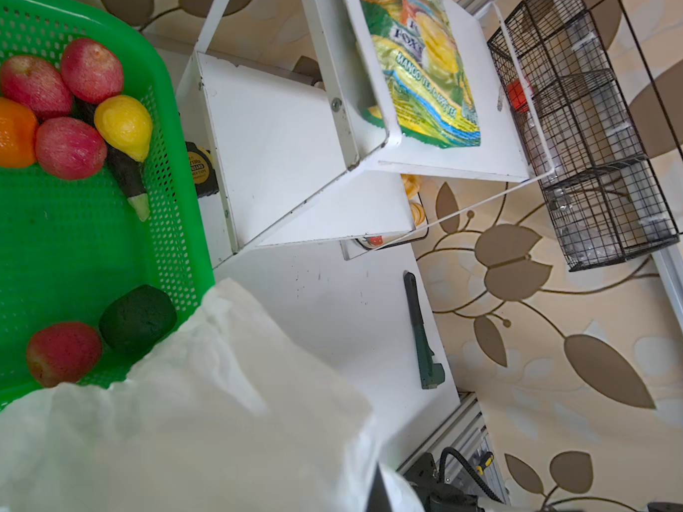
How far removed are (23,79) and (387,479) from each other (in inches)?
18.56

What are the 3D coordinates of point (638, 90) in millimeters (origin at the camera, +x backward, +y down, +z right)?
(-504, -239, 459)

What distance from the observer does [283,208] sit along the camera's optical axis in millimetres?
358

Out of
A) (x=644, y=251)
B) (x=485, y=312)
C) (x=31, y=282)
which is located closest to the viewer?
(x=31, y=282)

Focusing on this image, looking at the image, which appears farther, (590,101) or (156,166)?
(590,101)

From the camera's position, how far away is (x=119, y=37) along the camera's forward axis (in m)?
0.365

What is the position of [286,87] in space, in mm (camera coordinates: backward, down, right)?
(-408, -193, -67)

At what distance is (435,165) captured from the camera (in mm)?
243

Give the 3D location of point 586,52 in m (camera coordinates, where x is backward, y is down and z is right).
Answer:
(-0.520, -0.303, 0.389)

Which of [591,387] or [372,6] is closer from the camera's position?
[372,6]

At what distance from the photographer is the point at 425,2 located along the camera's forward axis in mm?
225

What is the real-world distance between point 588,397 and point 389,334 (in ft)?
1.269

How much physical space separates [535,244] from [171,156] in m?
0.638

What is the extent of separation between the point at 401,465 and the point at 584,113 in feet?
2.082

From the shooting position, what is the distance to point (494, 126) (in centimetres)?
34.6

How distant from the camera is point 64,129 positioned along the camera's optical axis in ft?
1.097

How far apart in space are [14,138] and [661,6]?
823mm

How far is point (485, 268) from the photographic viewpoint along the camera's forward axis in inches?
28.64

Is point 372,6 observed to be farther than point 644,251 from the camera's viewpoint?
No

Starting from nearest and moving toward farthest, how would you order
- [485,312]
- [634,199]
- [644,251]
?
[644,251] → [634,199] → [485,312]

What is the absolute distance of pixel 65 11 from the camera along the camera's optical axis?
0.336 meters

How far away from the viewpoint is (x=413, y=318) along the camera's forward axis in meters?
0.702

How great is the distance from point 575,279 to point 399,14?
1.958 ft
